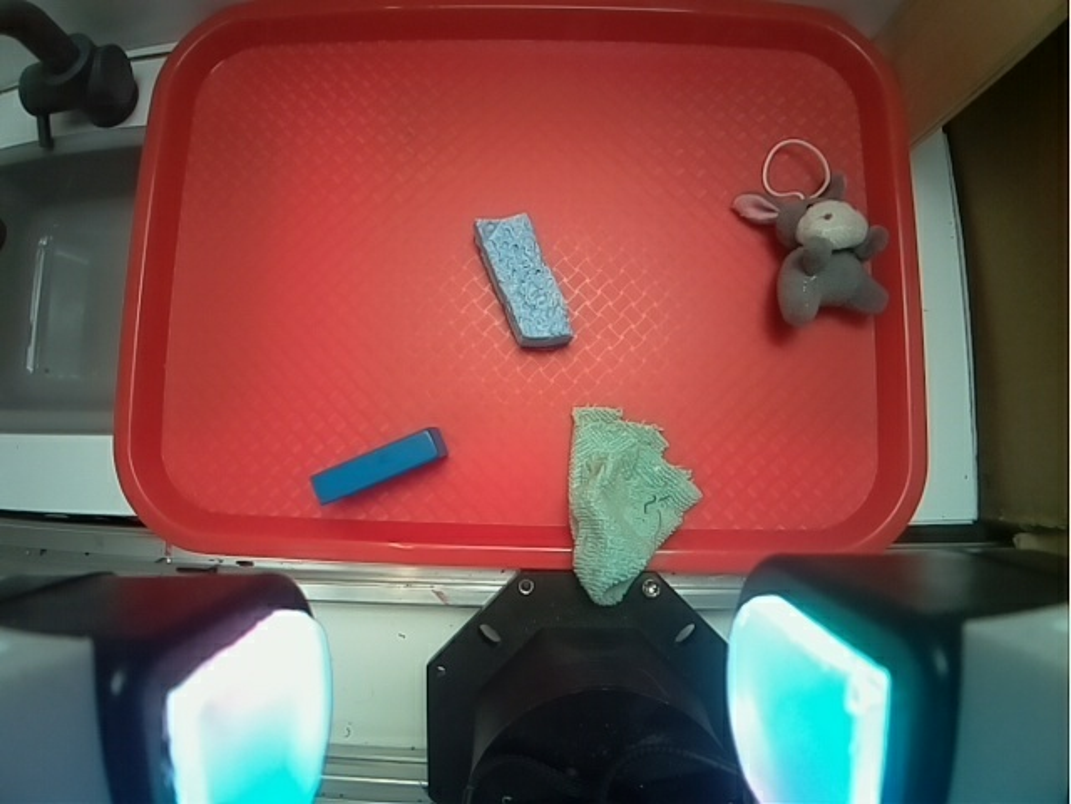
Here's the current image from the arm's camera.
Range to the blue cloth?
[a] 51.8 centimeters
[b] 26.8 centimeters
[b]
Can I get the width of the blue cloth?
[a] 13.5 centimeters
[b] 6.4 centimeters
[c] 3.0 centimeters
[d] 28.6 centimeters
[b]
Give me the range from the camera to the tray.
[a] 61.0 centimeters
[b] 285.7 centimeters
[c] 28.2 centimeters
[d] 132.0 centimeters
[c]
